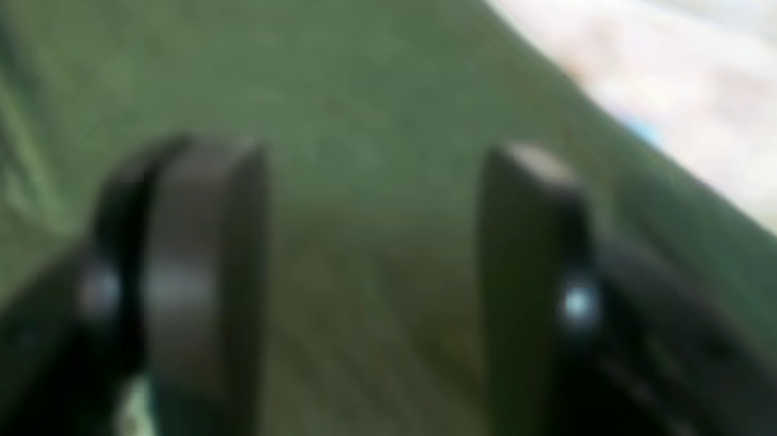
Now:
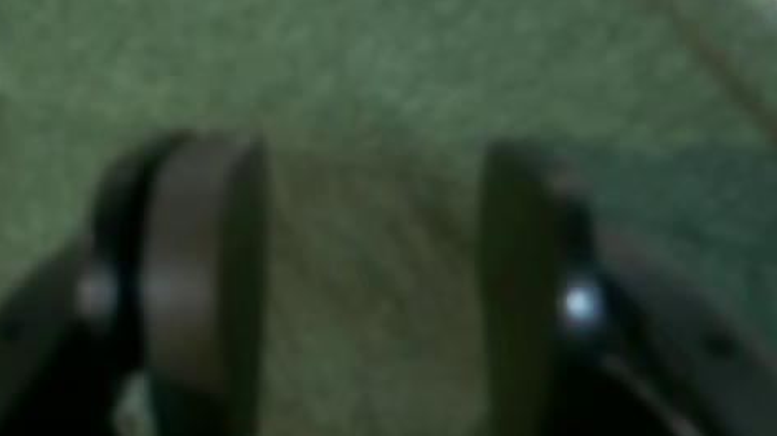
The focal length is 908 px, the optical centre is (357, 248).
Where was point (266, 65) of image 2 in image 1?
[286, 219]
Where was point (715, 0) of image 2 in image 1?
[644, 177]
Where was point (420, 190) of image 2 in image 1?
[411, 326]
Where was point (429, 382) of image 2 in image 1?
out of view
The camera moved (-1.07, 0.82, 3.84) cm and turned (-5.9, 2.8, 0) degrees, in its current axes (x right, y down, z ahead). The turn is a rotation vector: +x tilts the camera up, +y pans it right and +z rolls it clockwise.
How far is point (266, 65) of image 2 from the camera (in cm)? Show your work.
Match in image 1: (286, 219)
Lens distortion: small
Without the rotation = (286, 219) rotated by (5.9, -2.8, 0) degrees = (240, 124)
Shift in y = 124 - 65 = 59 px
Pixels from centre = 124 - 248 = -124 px
Depth = (focal length * move down - pixels from centre * move ahead) / shift = (908 * 0.82 - (-124) * 3.84) / 59 = (744.56 - (-476.16)) / 59 = 1220.72 / 59 = 20.7 cm
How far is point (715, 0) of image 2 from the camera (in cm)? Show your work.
Match in image 1: (644, 177)
Lens distortion: small
Without the rotation = (644, 177) rotated by (5.9, -2.8, 0) degrees = (599, 84)
Shift in x = 599 - 715 = -116 px
Pixels from centre = 599 - 357 = 242 px
Depth = (focal length * move right - pixels from centre * move ahead) / shift = (908 * (-1.07) - 242 * 3.84) / (-116) = (-971.56 - 929.28) / (-116) = -1900.84 / (-116) = 16.4 cm
